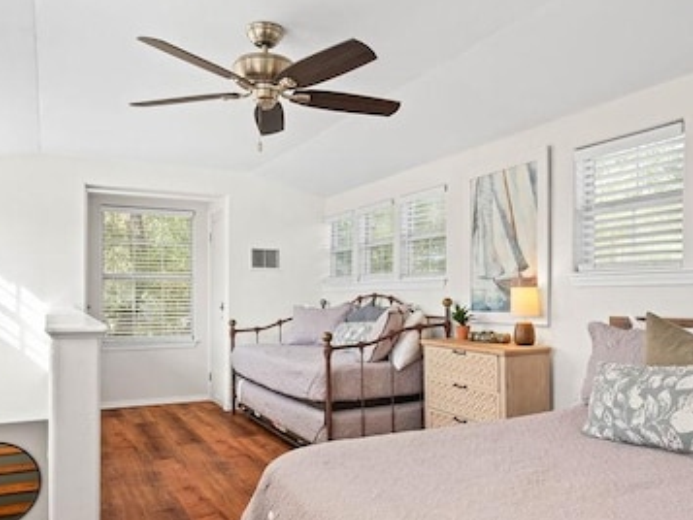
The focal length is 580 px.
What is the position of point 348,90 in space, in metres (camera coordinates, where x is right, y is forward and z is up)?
(0.01, 3.67, 1.04)

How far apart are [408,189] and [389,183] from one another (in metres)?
0.32

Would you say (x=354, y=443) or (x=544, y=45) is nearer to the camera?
(x=354, y=443)

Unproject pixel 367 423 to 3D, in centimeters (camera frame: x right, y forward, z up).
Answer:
(15, 400, -115)

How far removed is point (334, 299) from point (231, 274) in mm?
1089

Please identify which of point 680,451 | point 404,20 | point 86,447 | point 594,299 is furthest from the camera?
point 594,299

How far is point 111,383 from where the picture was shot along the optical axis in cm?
593

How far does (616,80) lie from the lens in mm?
3092

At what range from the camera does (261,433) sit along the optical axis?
479 centimetres

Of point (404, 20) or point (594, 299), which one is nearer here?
point (404, 20)

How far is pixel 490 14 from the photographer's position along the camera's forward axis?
8.96 feet

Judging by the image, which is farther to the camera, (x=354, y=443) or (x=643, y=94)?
(x=643, y=94)

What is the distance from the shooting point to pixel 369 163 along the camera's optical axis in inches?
202

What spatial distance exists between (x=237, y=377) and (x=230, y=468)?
1784 millimetres

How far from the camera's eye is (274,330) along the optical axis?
6077mm

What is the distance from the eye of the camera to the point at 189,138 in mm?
4792

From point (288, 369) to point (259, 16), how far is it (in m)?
2.49

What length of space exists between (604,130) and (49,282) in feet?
14.8

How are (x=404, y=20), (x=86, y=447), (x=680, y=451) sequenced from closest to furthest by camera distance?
1. (x=680, y=451)
2. (x=86, y=447)
3. (x=404, y=20)

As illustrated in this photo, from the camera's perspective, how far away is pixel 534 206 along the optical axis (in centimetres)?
372

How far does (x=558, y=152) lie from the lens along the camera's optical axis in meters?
3.61

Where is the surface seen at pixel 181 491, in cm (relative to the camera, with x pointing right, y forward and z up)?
(-97, 334, -137)

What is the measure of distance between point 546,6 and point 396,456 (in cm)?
208
